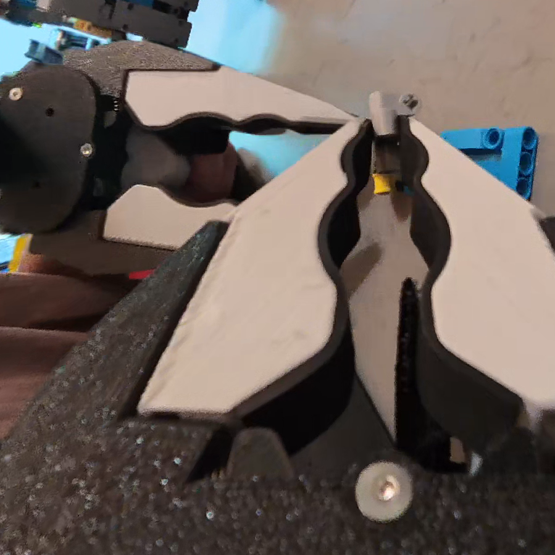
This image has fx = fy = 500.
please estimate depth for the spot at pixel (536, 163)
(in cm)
13.7 cm.

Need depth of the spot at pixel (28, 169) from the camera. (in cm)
23.1 cm.

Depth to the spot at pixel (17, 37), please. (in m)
4.710 m.

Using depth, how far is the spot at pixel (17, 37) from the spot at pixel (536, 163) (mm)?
5570 mm.

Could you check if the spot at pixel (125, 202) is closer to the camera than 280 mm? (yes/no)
Yes.

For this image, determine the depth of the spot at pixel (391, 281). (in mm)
201 mm.

